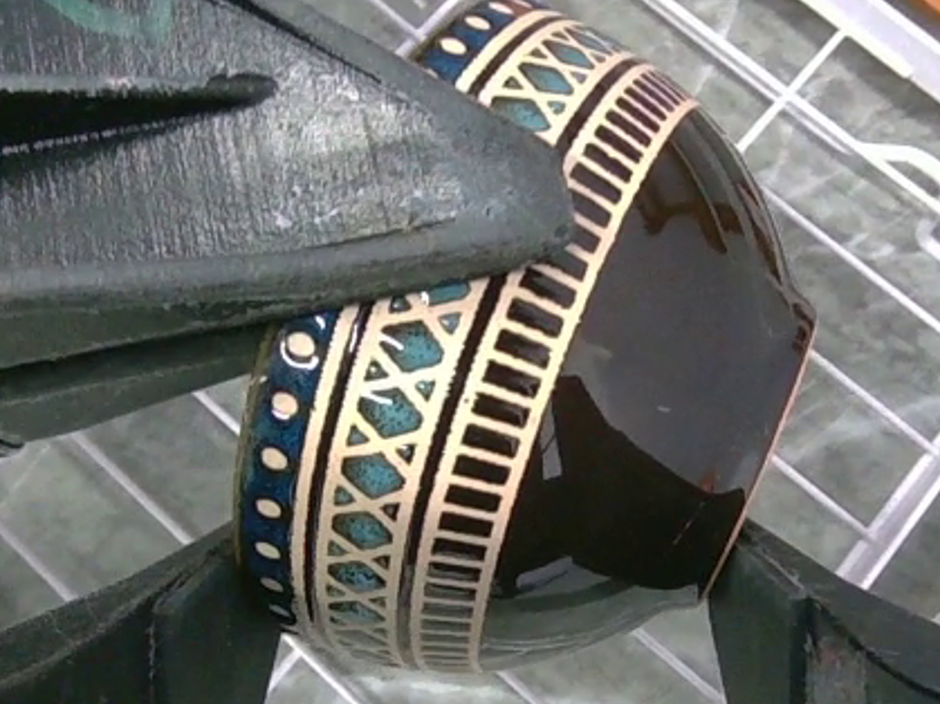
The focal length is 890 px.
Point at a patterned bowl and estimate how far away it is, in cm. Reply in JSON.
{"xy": [496, 469], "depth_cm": 10.3}
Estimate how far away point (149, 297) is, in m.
0.084
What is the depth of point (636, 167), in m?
0.107
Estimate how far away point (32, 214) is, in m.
0.090
